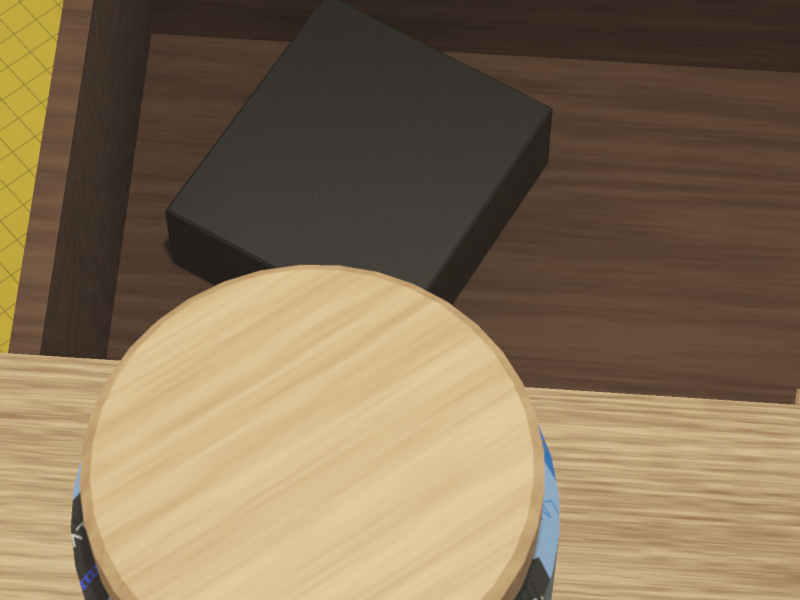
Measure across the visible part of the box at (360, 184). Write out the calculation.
Actual span ~ 8.4 cm
Endpoints: (243, 105), (479, 264)
Span in pixels = sqrt((479 - 243)**2 + (264 - 105)**2) = 285 px
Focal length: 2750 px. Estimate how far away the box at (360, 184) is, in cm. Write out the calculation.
Distance = focal length * actual span / span in pixels = 2750 * 8.4 / 285 = 81.1 cm
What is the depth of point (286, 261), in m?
0.784
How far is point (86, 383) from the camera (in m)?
0.647
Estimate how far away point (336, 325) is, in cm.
48.5
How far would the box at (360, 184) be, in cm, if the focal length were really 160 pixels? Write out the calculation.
Distance = focal length * actual span / span in pixels = 160 * 8.4 / 285 = 4.7 cm
